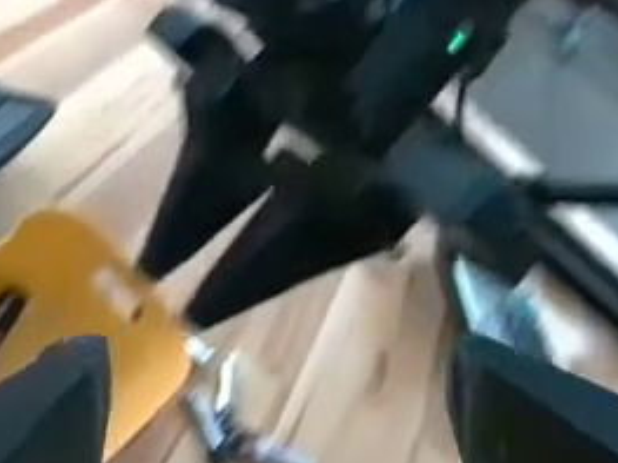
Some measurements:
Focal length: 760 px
Estimate how far from the lens the spot at (83, 31) is.
A. 36 cm
B. 53 cm
C. 79 cm
B.
How much distance separates the camera from the spot at (600, 454)?
A. 14 cm
B. 8 cm
C. 28 cm
B.
Which is further into the scene, the spot at (109, 245) or the spot at (363, 8)?
A. the spot at (109, 245)
B. the spot at (363, 8)
A.
Given the spot at (381, 193) and the spot at (83, 400), return the one farther from the camera.
A. the spot at (381, 193)
B. the spot at (83, 400)
A.
How far back from the lens is the spot at (158, 123)?
A. 32 cm
B. 88 cm
C. 19 cm
D. 53 cm
D.
Let me check the distance from the spot at (109, 245) to the spot at (83, 400).
A. 27 cm
B. 16 cm
A.
